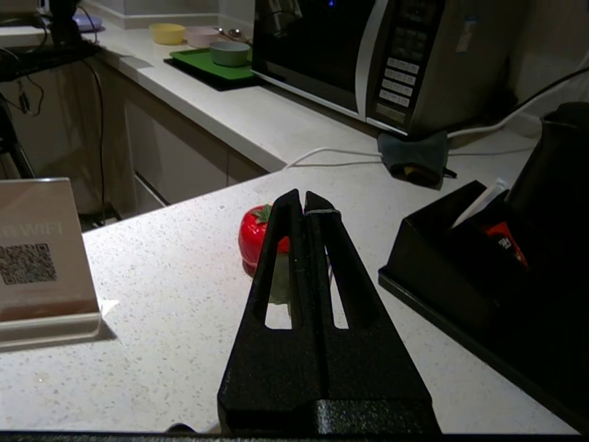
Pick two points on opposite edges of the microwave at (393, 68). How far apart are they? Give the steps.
Physical span ≈ 57.8 cm
Edge pixels: (252, 68), (505, 68)
Apparent span = 505 − 252 = 253 px
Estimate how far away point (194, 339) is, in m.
0.391
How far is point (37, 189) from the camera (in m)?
0.309
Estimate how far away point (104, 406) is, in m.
0.330
